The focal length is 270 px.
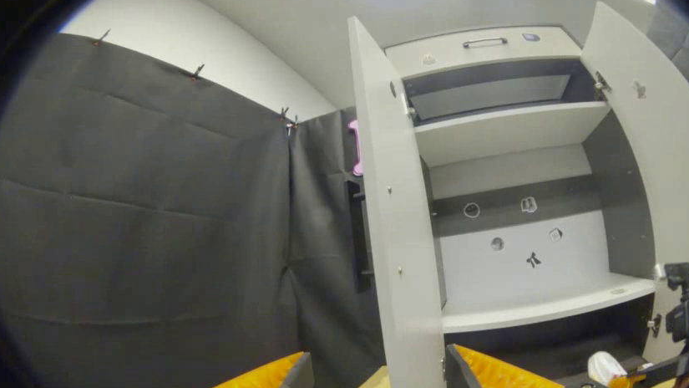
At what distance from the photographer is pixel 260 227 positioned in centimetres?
111.2

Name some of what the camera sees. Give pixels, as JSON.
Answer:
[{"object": "held shoe", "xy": [603, 369]}]

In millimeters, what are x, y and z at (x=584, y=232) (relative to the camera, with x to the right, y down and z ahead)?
(647, 99, 503)

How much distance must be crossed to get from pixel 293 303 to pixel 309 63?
6.897 ft

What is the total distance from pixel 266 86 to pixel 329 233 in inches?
48.77

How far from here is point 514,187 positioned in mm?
608

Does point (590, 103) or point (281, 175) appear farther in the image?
point (281, 175)

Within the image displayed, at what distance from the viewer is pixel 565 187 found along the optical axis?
21.32 inches

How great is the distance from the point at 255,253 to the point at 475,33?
3.757 feet

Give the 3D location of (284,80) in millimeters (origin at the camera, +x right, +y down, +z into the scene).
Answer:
(-476, -980, 1841)

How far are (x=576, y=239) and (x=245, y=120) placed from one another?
1.480 meters

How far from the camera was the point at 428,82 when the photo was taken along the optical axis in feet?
1.913

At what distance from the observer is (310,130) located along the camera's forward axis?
4.783 feet

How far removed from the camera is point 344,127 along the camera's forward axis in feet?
4.440

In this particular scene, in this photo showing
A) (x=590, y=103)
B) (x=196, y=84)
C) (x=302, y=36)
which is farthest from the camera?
(x=302, y=36)

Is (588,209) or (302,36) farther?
(302,36)

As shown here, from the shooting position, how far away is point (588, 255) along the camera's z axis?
19.03 inches

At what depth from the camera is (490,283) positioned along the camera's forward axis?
1.965ft
